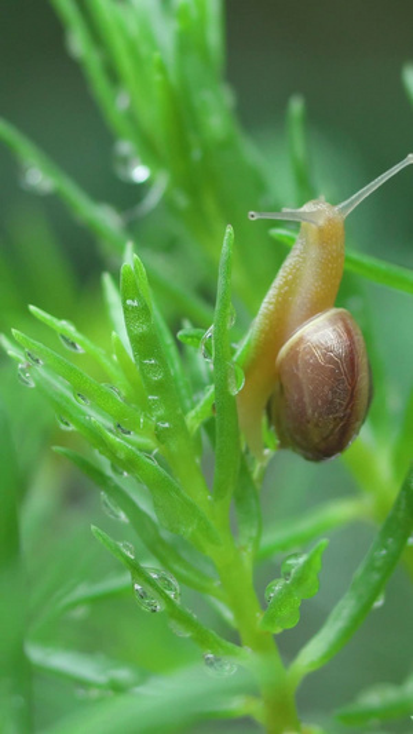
Prompt: In this picture, how far from the camera is the green foliage at [292, 590]? Roughly is fine.
Response: Around 0.10 m.

Prompt: How far does the camera sit from the plant stem at [258, 641]? Roughly is fine.
Response: Around 0.11 m.

Prompt: Does the gap between the lens and the point at [233, 595] exceed 0.05 m? Write 1 for yes and 0 for no.
Response: 1

